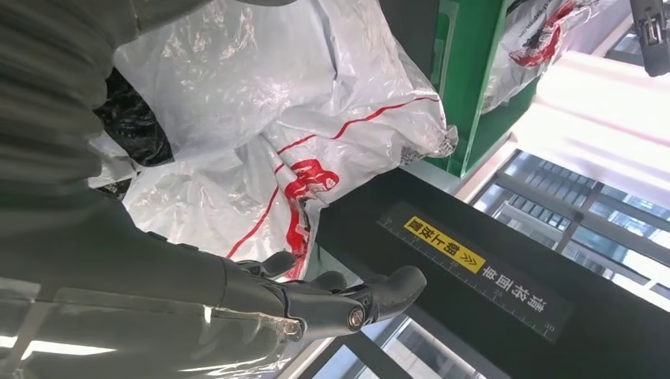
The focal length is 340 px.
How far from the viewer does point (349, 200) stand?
1.431ft

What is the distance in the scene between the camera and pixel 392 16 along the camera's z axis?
40.8cm

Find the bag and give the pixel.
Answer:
(261, 118)
